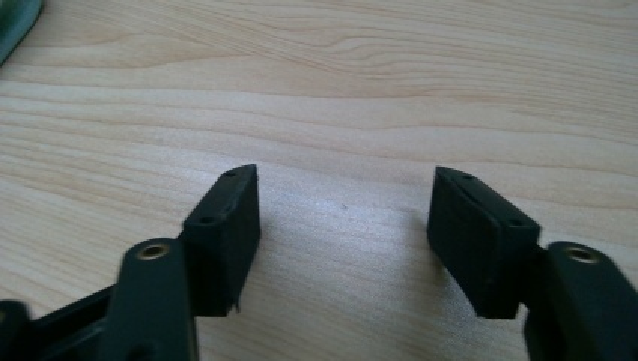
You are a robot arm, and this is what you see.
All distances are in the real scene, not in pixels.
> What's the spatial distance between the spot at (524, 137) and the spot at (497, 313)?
Approximately 83 mm.
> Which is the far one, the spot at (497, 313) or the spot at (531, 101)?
the spot at (531, 101)
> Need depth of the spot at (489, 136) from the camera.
It's about 127 mm away.
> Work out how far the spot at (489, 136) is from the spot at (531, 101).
Straight line: 29 mm.
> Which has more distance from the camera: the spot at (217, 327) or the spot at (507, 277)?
It would be the spot at (217, 327).
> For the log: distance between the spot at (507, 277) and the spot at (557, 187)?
Best guess: 69 mm.
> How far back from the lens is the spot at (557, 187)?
Looks like 116 mm.
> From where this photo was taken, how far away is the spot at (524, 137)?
Somewhere near 127 mm.
